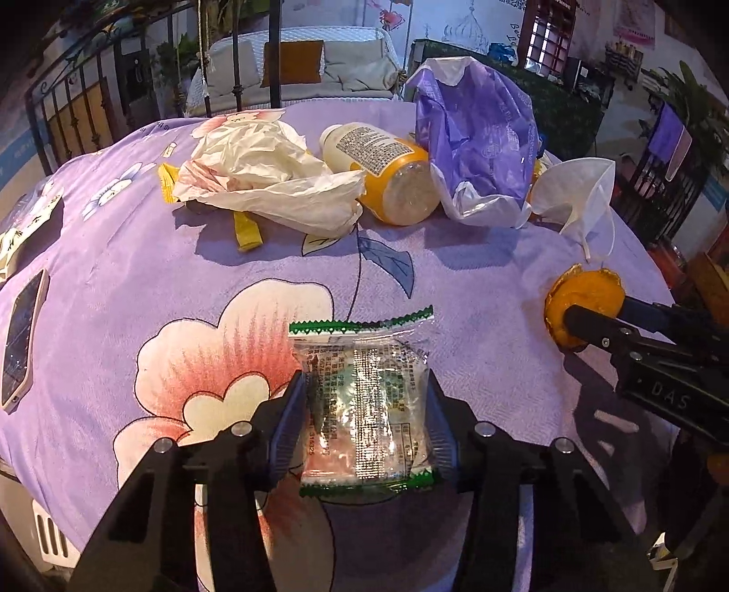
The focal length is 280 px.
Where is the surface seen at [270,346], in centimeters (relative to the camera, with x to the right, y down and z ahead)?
(-4.7, 1.9, 13.1)

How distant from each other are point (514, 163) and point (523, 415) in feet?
0.510

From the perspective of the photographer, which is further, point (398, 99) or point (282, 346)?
point (398, 99)

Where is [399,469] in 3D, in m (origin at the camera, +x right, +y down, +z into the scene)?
(0.013, 0.063, 0.094)

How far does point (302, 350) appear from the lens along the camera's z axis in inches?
4.65

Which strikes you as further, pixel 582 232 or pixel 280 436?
pixel 582 232

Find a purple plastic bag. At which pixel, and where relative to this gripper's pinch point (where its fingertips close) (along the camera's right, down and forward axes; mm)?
(478, 137), offset (87, -165, 44)

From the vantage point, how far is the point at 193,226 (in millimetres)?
187

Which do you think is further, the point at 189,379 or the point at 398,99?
the point at 398,99

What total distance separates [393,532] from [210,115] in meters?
1.077

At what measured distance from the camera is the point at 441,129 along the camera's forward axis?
0.518ft

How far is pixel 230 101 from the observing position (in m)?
1.014

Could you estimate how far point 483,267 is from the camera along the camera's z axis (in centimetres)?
17.9

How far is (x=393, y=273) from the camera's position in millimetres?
171

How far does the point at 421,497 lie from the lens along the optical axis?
90mm

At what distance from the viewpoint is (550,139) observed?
1811mm

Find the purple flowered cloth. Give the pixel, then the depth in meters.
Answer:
(137, 255), 0.163 meters

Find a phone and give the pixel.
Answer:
(20, 337)

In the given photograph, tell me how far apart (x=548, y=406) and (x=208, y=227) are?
0.839 feet

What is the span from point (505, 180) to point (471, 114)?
0.080m

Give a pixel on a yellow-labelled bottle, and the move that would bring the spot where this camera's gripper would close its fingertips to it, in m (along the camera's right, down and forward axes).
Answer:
(383,168), offset (0.011, -0.123, 0.033)
